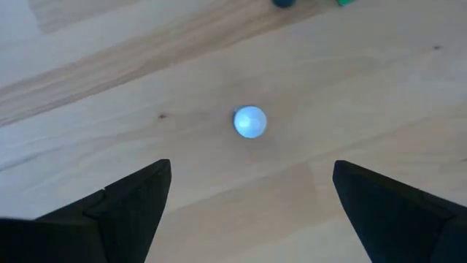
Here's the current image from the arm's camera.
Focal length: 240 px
How far are the gripper fingertips from the white cap at <250, 122>, in cm?
2.7 centimeters

